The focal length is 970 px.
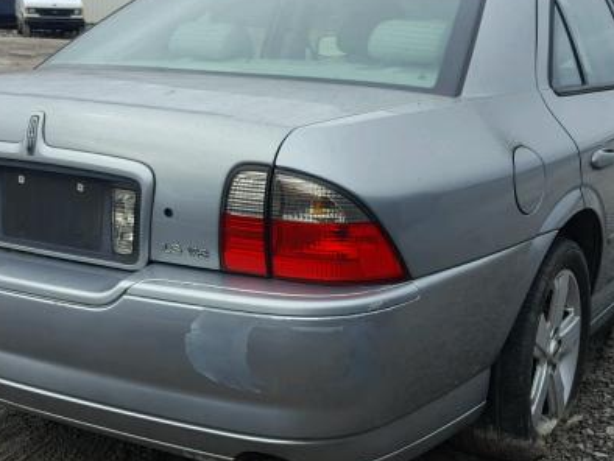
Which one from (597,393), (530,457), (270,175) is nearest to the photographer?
(270,175)

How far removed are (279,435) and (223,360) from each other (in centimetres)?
21

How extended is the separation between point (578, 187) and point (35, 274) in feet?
5.25

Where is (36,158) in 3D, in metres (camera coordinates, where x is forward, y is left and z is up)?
(2.31, 0.65, 0.17)

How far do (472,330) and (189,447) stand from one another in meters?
0.75

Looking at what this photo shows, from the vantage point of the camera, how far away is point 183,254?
7.13ft

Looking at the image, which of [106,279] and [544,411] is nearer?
[106,279]

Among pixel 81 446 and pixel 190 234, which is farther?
pixel 81 446

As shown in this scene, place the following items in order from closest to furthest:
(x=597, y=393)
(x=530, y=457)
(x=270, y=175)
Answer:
(x=270, y=175)
(x=530, y=457)
(x=597, y=393)

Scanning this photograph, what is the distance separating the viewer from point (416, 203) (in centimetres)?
218

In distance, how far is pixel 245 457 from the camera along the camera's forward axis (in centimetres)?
220

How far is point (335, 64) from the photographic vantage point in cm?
286

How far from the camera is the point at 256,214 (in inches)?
82.4

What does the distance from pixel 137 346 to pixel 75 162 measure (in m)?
0.46

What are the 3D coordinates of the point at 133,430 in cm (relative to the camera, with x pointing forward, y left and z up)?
(226, 40, -47)

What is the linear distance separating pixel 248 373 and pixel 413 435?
0.49 meters

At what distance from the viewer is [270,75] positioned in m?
2.83

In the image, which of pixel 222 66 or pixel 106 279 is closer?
pixel 106 279

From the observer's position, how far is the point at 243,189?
2098 millimetres

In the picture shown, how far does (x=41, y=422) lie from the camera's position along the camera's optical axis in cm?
321

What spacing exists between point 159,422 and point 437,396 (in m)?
0.67

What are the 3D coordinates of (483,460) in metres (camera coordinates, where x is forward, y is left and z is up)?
(2.97, -0.54, -0.70)

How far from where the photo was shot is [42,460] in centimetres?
295
